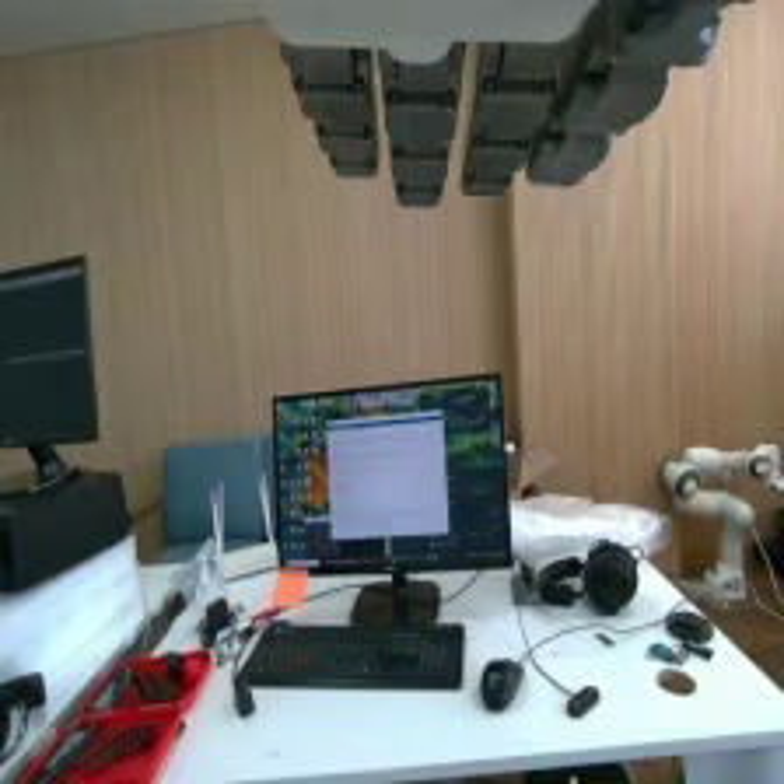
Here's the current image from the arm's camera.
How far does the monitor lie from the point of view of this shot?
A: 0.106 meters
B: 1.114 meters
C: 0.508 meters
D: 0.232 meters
B
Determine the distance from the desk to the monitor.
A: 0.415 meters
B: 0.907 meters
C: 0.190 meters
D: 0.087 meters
A
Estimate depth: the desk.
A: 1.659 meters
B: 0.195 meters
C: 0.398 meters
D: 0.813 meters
D
